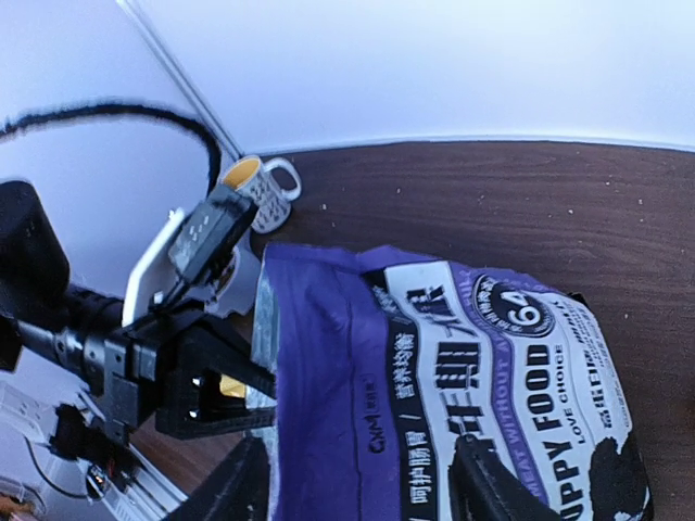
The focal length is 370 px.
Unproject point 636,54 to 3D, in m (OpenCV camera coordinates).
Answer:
(0.421, -0.302, 0.374)

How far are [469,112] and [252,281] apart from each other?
1.566ft

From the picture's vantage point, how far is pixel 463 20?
0.468m

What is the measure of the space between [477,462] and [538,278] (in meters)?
0.398

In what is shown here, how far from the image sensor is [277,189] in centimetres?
64.5

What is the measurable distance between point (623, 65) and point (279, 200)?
2.057 ft

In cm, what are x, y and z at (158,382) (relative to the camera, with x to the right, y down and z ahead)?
(-10.1, 6.4, 16.5)

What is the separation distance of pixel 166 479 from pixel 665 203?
0.831 m

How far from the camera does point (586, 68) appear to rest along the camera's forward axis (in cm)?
43.7

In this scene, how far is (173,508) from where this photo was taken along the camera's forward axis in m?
0.400

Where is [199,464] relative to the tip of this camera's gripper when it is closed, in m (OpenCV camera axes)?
(-0.219, 0.236, 0.342)

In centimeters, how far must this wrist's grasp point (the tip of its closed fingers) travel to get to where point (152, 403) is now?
13.3

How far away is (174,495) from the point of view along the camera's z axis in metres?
0.412

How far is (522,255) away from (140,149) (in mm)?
805

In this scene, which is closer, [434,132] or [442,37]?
[442,37]

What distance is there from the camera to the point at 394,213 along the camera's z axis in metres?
0.581

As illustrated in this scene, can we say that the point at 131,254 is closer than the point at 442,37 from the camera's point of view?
No

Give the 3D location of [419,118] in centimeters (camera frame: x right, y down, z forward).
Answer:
(12.7, -26.4, 66.0)

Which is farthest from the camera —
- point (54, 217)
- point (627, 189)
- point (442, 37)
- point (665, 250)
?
point (54, 217)

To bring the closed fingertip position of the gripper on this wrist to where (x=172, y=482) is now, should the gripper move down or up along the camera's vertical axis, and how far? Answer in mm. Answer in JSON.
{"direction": "down", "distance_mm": 276}

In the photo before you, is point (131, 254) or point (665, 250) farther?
point (131, 254)

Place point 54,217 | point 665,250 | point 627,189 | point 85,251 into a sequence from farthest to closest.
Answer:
point 85,251 > point 54,217 > point 627,189 > point 665,250

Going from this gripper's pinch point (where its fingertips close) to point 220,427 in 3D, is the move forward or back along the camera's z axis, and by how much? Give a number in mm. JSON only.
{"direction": "forward", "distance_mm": 92}

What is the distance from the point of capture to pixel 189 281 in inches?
6.98

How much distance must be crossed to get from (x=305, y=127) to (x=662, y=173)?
715 mm

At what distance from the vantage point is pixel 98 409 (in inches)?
22.63

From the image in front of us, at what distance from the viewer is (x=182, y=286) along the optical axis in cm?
18.5
